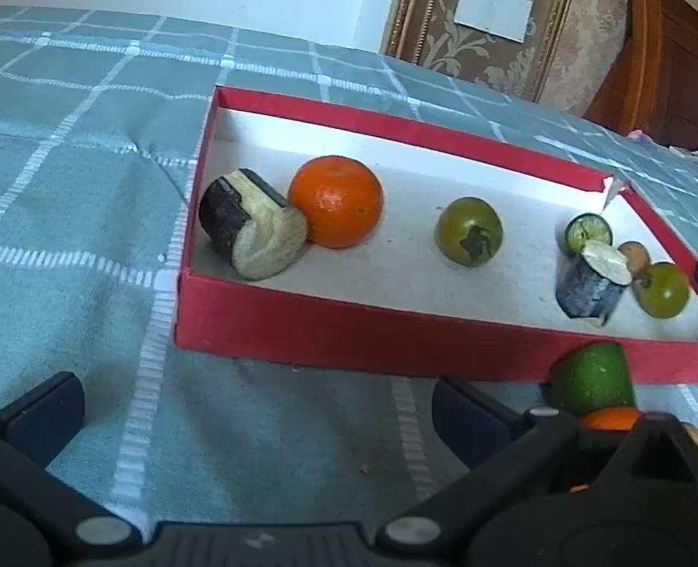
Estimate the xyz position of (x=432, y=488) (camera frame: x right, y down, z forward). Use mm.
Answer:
(29, 66, 160)

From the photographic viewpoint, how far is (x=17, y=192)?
0.699 ft

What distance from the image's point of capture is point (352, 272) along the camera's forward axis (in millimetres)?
236

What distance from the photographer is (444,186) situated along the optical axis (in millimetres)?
339

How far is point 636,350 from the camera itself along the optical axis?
0.207 m

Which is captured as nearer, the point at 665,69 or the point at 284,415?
the point at 284,415

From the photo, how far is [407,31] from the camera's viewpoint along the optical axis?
808 mm

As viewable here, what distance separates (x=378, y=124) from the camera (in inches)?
12.84

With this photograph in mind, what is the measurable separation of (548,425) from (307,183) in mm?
161

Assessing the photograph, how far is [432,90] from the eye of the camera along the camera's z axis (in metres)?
0.551

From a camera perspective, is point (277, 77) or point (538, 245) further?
point (277, 77)

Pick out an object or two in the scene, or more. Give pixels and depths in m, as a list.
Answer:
- green fruit (592, 374): 0.181 m
- red box (345, 331): 0.175 m

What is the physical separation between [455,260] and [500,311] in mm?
36

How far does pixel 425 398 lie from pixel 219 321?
8.1cm

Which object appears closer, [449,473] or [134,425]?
[134,425]

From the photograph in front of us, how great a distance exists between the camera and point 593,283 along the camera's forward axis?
0.252 meters

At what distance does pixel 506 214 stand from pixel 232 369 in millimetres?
227

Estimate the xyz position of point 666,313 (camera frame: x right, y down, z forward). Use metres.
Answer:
(0.196, 0.021, 0.281)
